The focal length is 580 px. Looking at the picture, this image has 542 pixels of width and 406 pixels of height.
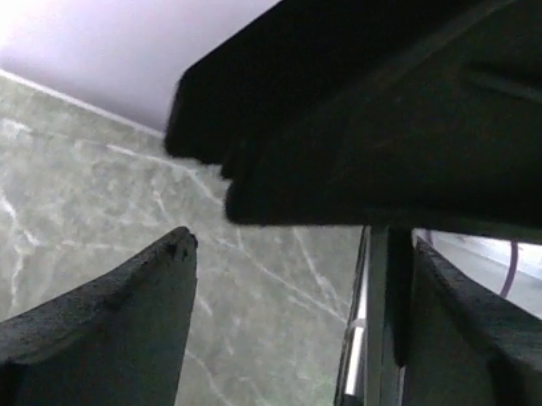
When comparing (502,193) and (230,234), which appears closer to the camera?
(502,193)

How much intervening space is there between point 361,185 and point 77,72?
67.0cm

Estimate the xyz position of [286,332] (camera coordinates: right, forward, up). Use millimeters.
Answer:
(17, 589, -131)

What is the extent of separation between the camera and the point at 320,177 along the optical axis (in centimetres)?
7.3

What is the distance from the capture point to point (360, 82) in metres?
0.069

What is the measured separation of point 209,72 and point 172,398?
8.2cm

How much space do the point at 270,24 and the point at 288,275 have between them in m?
0.560

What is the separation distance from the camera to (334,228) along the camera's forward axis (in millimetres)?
684

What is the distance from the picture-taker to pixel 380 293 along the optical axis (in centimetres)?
11.6

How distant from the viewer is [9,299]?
1.738 feet

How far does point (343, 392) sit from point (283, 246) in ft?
0.556

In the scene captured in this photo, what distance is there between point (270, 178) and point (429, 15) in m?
0.029

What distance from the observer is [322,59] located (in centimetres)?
7.1

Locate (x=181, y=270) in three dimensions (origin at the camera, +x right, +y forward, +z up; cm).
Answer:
(-2.0, 13.4, -1.5)

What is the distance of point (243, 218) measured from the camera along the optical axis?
7.1 centimetres

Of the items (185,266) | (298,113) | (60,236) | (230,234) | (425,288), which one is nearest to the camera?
(298,113)

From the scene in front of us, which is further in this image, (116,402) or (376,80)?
(116,402)

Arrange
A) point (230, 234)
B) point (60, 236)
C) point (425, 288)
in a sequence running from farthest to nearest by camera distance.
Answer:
point (230, 234) > point (60, 236) > point (425, 288)

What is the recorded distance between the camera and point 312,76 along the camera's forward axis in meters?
0.070

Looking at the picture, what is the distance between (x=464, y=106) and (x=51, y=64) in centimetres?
68.3

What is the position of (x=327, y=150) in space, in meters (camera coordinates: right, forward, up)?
(0.007, 0.072, 0.007)

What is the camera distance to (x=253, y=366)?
0.558 m

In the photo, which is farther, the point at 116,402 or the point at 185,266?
the point at 185,266
